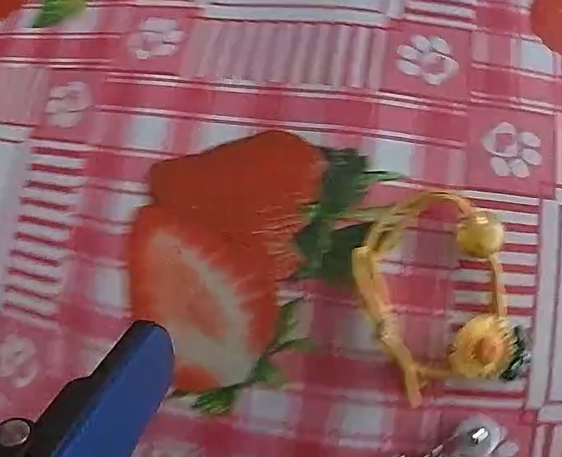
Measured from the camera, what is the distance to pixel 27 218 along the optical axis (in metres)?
0.17

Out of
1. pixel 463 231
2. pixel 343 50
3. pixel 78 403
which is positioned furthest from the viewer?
pixel 343 50

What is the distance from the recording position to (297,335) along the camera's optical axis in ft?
0.48

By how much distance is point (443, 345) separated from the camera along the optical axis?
13.7 centimetres

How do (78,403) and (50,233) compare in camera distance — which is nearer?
(78,403)

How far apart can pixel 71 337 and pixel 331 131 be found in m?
0.11

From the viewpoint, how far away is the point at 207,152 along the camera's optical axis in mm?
161

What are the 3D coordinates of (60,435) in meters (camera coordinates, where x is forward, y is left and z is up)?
(0.074, 0.038, -0.034)

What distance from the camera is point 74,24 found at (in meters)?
0.18

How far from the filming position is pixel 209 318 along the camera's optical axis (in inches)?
5.93

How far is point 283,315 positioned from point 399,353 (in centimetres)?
3.5

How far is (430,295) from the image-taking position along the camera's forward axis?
14.1 centimetres

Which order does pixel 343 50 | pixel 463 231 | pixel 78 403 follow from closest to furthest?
pixel 78 403, pixel 463 231, pixel 343 50

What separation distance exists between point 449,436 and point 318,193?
0.269 feet

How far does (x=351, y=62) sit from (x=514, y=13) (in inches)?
2.47

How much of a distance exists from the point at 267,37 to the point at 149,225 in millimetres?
74

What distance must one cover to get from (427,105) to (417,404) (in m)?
0.09

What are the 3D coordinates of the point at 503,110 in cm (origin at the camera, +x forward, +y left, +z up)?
(14.8, -7.0, 3.7)

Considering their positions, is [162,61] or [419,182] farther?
[162,61]

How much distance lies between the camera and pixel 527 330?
134 mm

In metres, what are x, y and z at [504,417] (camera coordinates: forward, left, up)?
(0.131, -0.062, -0.057)

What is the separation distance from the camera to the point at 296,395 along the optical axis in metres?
0.14
